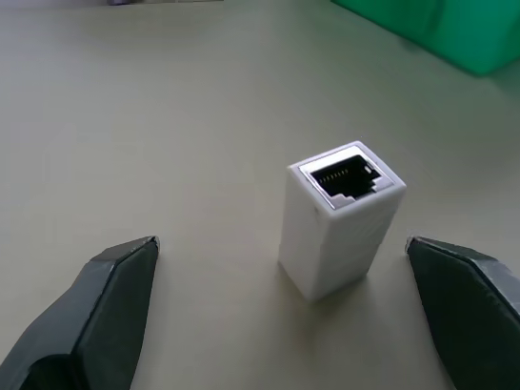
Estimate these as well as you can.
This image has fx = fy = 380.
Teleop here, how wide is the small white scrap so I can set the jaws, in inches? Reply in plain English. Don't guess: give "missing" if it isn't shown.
missing
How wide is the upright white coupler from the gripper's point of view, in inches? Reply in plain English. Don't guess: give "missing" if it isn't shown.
That'd be about 1.3in.
